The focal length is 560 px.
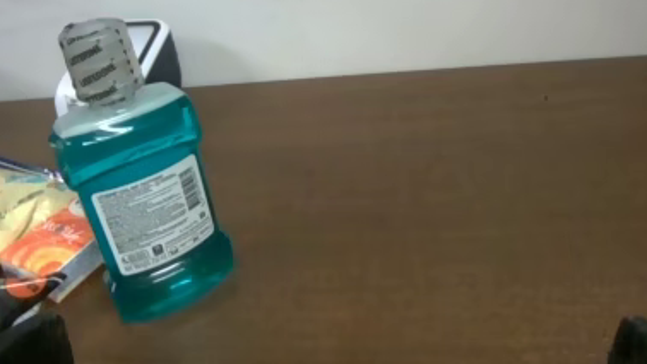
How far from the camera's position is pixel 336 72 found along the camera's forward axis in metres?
0.626

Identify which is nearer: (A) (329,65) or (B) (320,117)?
(B) (320,117)

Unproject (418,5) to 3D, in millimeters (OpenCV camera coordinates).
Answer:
(101, -187, 575)

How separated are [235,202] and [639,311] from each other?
0.283 metres

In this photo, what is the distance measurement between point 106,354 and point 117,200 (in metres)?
0.096

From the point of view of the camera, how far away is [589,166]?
0.424 meters

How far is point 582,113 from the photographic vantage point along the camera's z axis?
1.622 feet

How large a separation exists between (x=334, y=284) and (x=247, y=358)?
0.071 metres

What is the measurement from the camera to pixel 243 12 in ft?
1.949

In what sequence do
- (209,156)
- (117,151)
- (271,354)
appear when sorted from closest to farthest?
(117,151)
(271,354)
(209,156)

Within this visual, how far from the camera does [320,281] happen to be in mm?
357

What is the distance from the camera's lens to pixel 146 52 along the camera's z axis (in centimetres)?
53.4

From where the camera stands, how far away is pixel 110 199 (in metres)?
0.293

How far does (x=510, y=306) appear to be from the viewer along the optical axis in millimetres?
319

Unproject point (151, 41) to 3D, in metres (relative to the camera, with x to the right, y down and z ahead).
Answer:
(-0.170, -0.139, 0.544)

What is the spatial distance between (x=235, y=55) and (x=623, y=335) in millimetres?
578

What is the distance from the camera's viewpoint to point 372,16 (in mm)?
585

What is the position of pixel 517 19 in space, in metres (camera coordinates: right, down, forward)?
(0.207, -0.174, 0.575)

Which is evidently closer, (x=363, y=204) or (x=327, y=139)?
(x=363, y=204)

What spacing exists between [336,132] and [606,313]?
0.917 ft

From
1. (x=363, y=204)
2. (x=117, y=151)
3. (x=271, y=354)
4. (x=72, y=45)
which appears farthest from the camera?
(x=363, y=204)

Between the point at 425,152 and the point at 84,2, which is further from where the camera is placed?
the point at 84,2

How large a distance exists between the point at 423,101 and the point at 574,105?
0.462 ft
